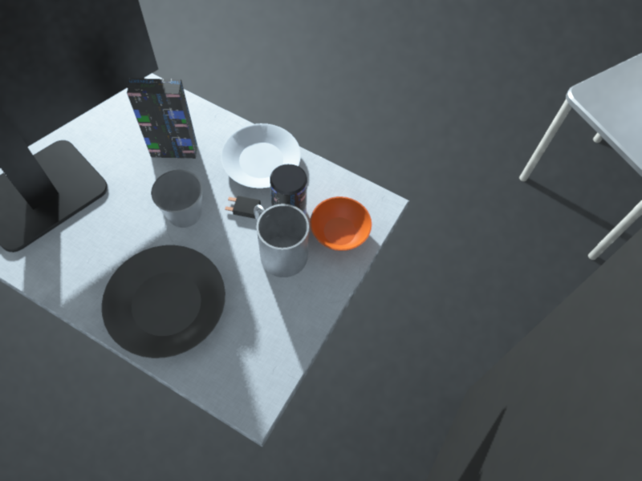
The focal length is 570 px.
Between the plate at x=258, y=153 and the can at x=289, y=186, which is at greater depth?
plate
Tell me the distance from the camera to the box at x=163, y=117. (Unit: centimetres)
104.9
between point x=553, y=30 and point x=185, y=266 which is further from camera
point x=553, y=30
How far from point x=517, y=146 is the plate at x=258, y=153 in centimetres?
141.9
